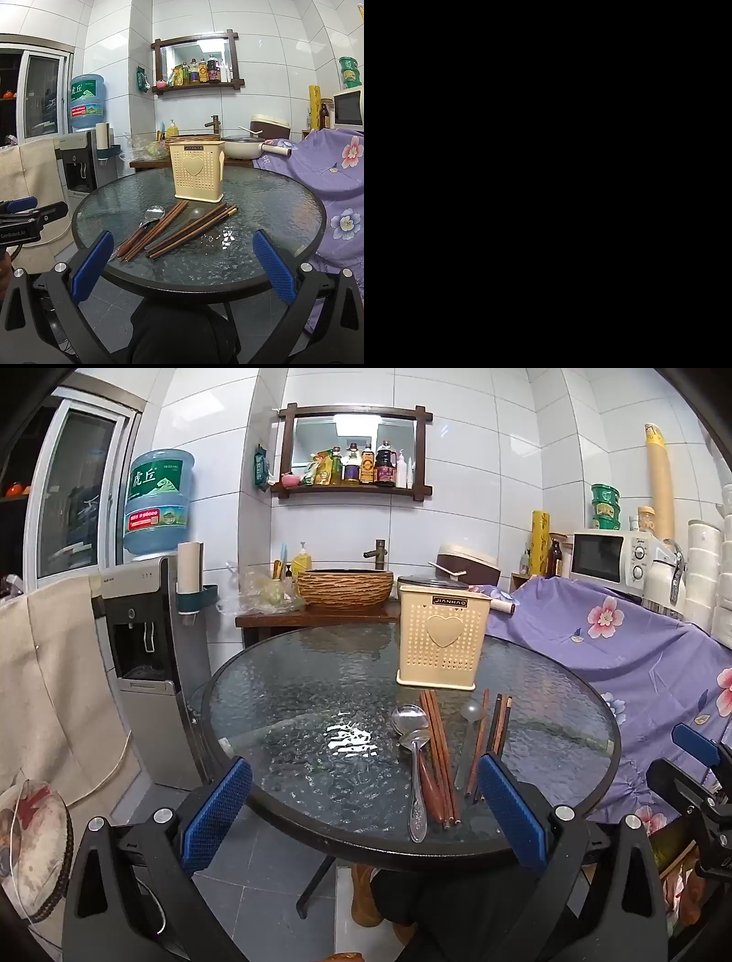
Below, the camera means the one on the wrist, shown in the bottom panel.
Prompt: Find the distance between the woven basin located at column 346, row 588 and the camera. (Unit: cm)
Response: Approx. 94.7 centimeters

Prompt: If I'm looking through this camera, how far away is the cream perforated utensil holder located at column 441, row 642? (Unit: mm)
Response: Approx. 423 millimeters

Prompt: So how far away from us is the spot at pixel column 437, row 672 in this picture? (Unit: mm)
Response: Approx. 447 millimeters

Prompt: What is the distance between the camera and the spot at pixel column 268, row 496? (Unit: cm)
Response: Approx. 108.7 centimeters

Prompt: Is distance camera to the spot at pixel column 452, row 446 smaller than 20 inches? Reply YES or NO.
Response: NO

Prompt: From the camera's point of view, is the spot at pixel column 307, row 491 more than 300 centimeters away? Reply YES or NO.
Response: NO

